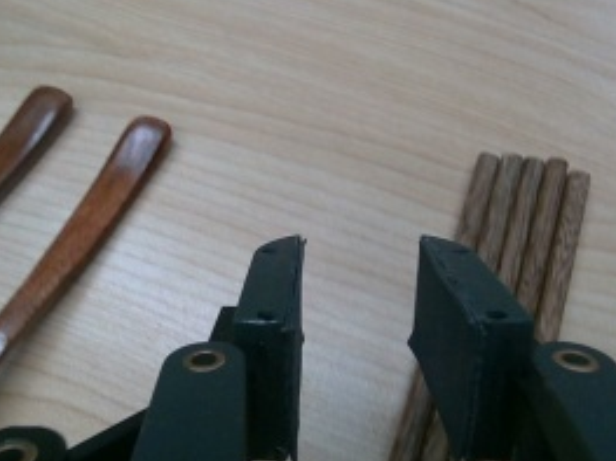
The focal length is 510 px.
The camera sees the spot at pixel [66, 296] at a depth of 0.148 metres.
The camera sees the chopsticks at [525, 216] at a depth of 0.154 metres.
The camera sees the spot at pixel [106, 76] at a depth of 0.195 metres.
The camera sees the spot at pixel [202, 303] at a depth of 0.147 metres.
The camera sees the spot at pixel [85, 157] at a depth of 0.175 metres.
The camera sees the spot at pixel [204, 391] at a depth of 0.062 metres.
